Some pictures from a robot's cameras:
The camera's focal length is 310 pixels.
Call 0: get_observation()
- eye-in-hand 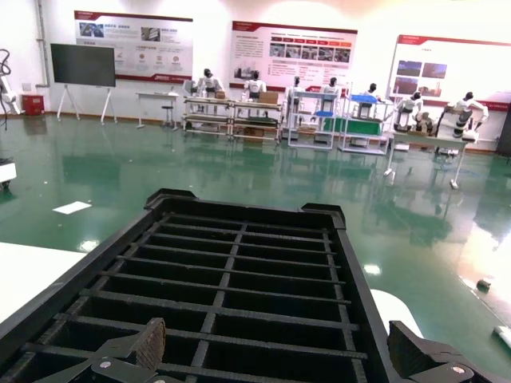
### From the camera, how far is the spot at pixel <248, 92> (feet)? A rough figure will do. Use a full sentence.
The camera is separated from the spot at pixel <248, 92> by 21 feet.

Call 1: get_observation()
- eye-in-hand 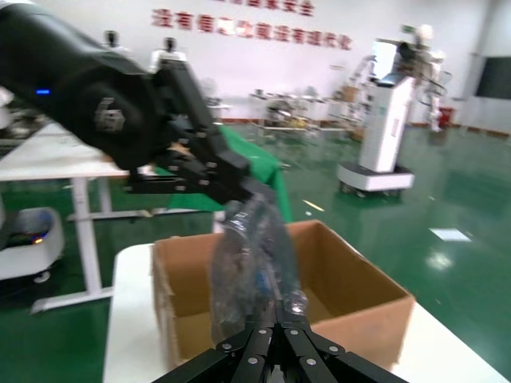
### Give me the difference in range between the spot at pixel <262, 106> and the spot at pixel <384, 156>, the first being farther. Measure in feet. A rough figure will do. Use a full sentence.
The range offset of the spot at pixel <262, 106> beyond the spot at pixel <384, 156> is 9 feet.

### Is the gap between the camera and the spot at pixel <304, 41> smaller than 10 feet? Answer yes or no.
No.

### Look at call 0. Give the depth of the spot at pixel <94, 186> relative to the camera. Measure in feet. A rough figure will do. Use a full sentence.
The estimated depth of the spot at pixel <94, 186> from the camera is 10 feet.

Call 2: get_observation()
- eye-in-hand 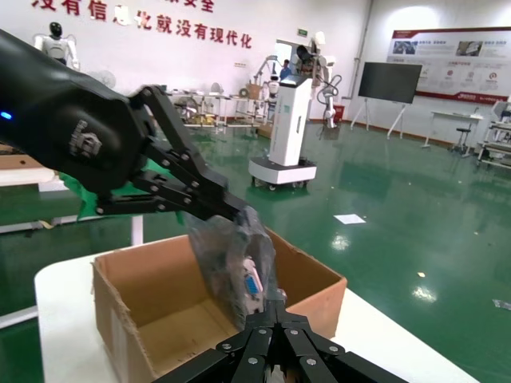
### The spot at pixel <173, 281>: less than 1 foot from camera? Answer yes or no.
No.

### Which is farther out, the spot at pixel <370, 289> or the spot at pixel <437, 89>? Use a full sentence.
Out of the spot at pixel <370, 289> and the spot at pixel <437, 89>, the one further from the camera is the spot at pixel <437, 89>.

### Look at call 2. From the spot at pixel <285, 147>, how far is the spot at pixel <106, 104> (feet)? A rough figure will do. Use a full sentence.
The estimated distance from the spot at pixel <106, 104> to the spot at pixel <285, 147> is 10 feet.

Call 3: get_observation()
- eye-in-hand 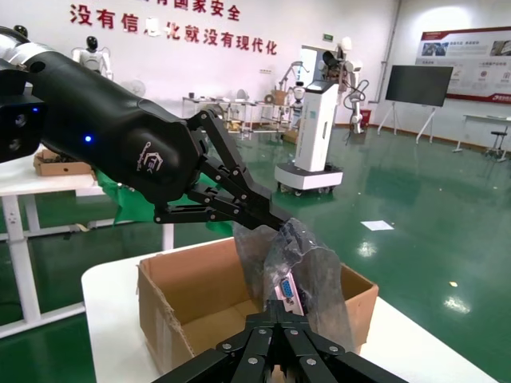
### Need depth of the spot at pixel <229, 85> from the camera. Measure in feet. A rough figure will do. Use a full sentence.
Along the camera's viewing axis, the spot at pixel <229, 85> is 20 feet out.

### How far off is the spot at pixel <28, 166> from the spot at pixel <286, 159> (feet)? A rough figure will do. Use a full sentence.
The direct distance between the spot at pixel <286, 159> and the spot at pixel <28, 166> works out to 12 feet.

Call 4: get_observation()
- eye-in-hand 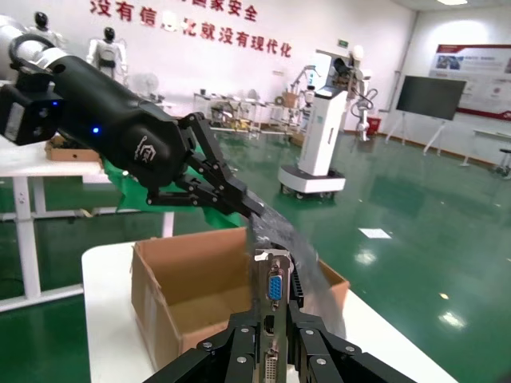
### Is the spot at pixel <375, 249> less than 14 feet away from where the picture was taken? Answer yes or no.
Yes.

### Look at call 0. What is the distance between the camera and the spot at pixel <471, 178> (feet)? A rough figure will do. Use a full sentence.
By my estimate, the spot at pixel <471, 178> is 16 feet from the camera.

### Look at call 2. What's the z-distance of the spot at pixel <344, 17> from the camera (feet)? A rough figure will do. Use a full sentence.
The z-distance from the camera to the spot at pixel <344, 17> is 23 feet.

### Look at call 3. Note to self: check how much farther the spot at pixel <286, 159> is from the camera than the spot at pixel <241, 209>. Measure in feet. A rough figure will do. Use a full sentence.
Measured from the camera, the spot at pixel <286, 159> sits behind the spot at pixel <241, 209> by 15 feet.

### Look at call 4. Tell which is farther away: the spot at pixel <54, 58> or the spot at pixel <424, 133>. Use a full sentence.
When the spot at pixel <54, 58> and the spot at pixel <424, 133> are compared by camera distance, the farther is the spot at pixel <424, 133>.

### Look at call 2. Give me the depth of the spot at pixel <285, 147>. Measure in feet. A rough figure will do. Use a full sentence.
In camera coordinates, the spot at pixel <285, 147> has a depth of 11 feet.

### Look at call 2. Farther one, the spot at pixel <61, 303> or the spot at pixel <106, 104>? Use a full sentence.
Ranking the spot at pixel <61, 303> and the spot at pixel <106, 104> by depth, the farther comes out as the spot at pixel <61, 303>.

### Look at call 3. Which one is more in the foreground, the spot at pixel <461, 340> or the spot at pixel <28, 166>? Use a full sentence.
Between the spot at pixel <461, 340> and the spot at pixel <28, 166>, the one more in the foreground is the spot at pixel <28, 166>.

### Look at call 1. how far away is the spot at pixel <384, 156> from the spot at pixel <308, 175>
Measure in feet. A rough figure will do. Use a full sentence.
The real-world distance between the spot at pixel <308, 175> and the spot at pixel <384, 156> is approximately 3 feet.

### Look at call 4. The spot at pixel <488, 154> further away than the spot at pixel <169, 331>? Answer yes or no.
Yes.

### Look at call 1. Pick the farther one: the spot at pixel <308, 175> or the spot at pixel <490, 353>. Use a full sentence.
Given the spot at pixel <308, 175> and the spot at pixel <490, 353>, the farther one from the lens is the spot at pixel <308, 175>.

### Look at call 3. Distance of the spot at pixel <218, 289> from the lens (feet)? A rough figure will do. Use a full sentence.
Relative to the camera, the spot at pixel <218, 289> sits at a depth of 2 feet.

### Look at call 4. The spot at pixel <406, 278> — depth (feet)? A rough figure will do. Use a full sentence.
The distance from the camera to the spot at pixel <406, 278> is 7 feet.

